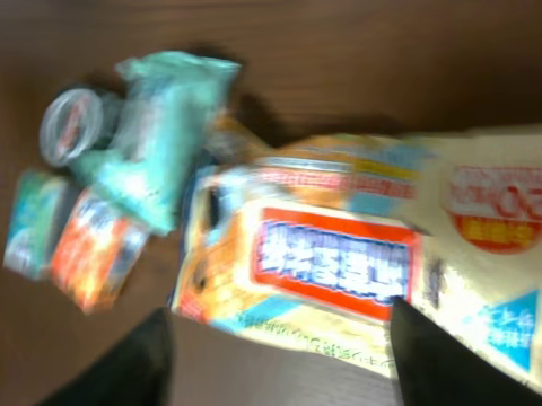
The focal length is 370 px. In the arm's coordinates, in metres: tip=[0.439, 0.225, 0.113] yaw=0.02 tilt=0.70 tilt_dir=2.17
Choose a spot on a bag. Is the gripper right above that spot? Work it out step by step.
Bag: at (364, 259)
Going straight down, the gripper lands at: (344, 302)
Offset right in the picture ≈ 0.010 m
Offset up in the picture ≈ 0.018 m
Picture right, in the arm's axes = (cos(yaw), sin(yaw)) = (cos(0.02), sin(0.02)) = (1.000, 0.020)
Picture up, in the arm's axes = (-sin(yaw), cos(yaw)) = (-0.020, 1.000)
Move = offset right · picture right + offset up · picture up = 0.010 · (1.000, 0.020) + 0.018 · (-0.020, 1.000) = (0.010, 0.018) m
Goal = tip + move = (0.439, 0.225) + (0.010, 0.018) = (0.449, 0.243) m
Length of the move = √(0.010² + 0.018²) = 0.021 m
Lined up (within 0.02 m)? 0.021 ≥ 0.02, so no
